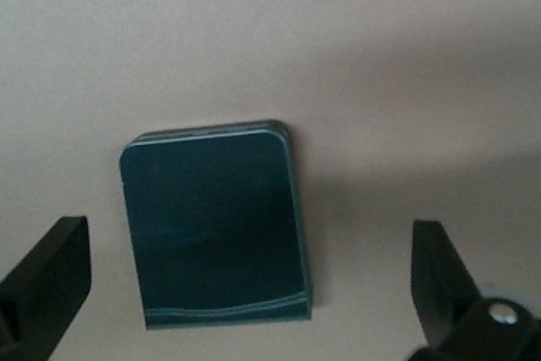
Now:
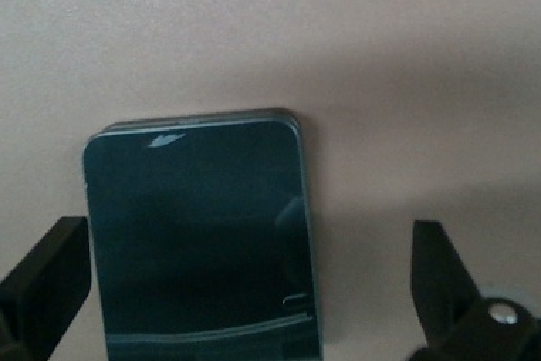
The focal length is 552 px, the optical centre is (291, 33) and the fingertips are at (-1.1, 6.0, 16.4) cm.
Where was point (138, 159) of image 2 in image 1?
[162, 163]
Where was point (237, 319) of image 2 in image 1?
[245, 298]
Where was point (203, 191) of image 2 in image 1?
[213, 189]
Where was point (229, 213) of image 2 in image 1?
[234, 208]
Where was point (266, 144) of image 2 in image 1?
[261, 151]
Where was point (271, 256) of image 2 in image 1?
[269, 247]
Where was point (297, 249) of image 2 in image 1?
[289, 241]
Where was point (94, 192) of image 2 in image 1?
[129, 189]
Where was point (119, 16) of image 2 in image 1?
[146, 47]
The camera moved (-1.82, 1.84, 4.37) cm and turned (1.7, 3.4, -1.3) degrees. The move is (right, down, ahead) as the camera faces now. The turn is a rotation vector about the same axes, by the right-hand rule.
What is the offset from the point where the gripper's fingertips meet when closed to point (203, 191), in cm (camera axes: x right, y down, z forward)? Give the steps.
In image 1: (213, 189)
Lens distortion: small
With the camera's turn undone = (213, 189) rotated by (-1.7, -3.4, 1.3) degrees = (175, 206)
Disparity in x = 175 − 203 = -28 px
Pixels from centre = 175 − 291 = -116 px
Depth = (focal length × move right − pixels from centre × move ahead) / disparity = (552 × (-1.82) − (-116) × 4.37) / (-28) = (-1004.64 − (-506.92)) / (-28) = -497.72 / (-28) = 17.8 cm
Right of the camera = (x − centre x) × depth / focal length = (203 − 291) × 17.8 / 552 = -2.8 cm
Down from the camera = (y − centre y) × depth / focal length = (191 − 33) × 17.8 / 552 = 5.1 cm
From the fingertips = (right, down, depth) − fingertips = (-2.8, 5.1, 17.8) − (-1.1, 6.0, 16.4) = (-1.7, -0.9, 1.4) cm
Would the fingertips close on that exact spot? maybe
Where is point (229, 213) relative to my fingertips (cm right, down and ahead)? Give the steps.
In image 1: (234, 208)
Lens distortion: small
With the camera's turn undone = (234, 208) rotated by (-1.7, -3.4, 1.3) degrees = (196, 226)
Disparity in x = 196 − 229 = -33 px
Pixels from centre = 196 − 291 = -95 px
Depth = (focal length × move right − pixels from centre × move ahead) / disparity = (552 × (-1.82) − (-95) × 4.37) / (-33) = (-1004.64 − (-415.15)) / (-33) = -589.49 / (-33) = 17.9 cm
Right of the camera = (x − centre x) × depth / focal length = (229 − 291) × 17.9 / 552 = -2.0 cm
Down from the camera = (y − centre y) × depth / focal length = (213 − 33) × 17.9 / 552 = 5.8 cm
From the fingertips = (right, down, depth) − fingertips = (-2.0, 5.8, 17.9) − (-1.1, 6.0, 16.4) = (-0.9, -0.2, 1.5) cm
Would the fingertips close on that exact spot? maybe
